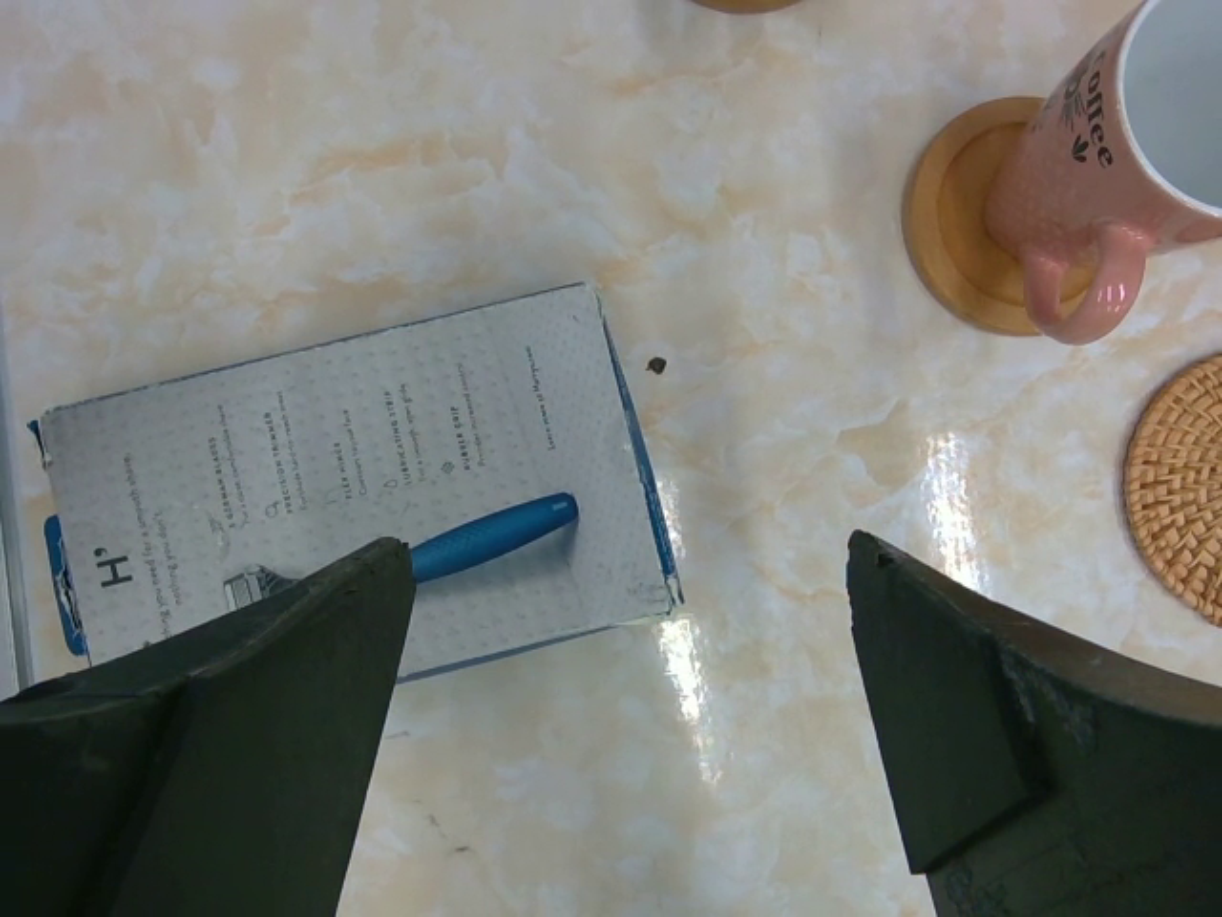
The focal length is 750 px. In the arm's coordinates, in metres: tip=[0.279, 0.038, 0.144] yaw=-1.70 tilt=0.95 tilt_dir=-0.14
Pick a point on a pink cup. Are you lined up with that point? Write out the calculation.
Pink cup: at (1110, 182)
Spot straight below the gripper: (624, 542)
Error right in the image: about 0.132 m
Error up in the image: about 0.098 m
Image right, in the arm's axes = (cos(yaw), sin(yaw)) = (cos(-1.70), sin(-1.70)) = (-0.129, -0.992)
Image up, in the arm's axes = (-sin(yaw), cos(yaw)) = (0.992, -0.129)
Move = error right * image right + error up * image up = 0.132 * (-0.129, -0.992) + 0.098 * (0.992, -0.129) = (0.080, -0.144) m
Target = tip + move = (0.279, 0.038) + (0.080, -0.144) = (0.359, -0.106) m
Length of the move = sqrt(0.080^2 + (-0.144)^2) = 0.165 m
Lined up (within 0.02 m)? 0.165 >= 0.02, so no
